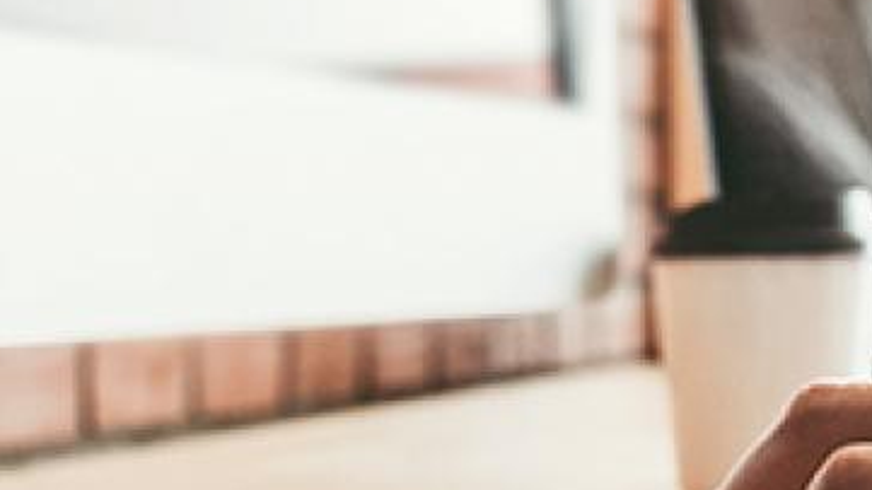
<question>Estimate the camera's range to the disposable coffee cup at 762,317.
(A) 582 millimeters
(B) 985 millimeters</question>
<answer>B</answer>
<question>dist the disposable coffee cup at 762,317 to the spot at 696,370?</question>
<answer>29 millimeters</answer>
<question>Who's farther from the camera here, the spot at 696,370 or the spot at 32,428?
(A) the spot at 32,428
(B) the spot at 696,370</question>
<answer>A</answer>
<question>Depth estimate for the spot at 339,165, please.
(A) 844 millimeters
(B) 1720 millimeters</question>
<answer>A</answer>
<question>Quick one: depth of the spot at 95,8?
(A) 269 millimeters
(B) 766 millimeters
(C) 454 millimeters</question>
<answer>B</answer>
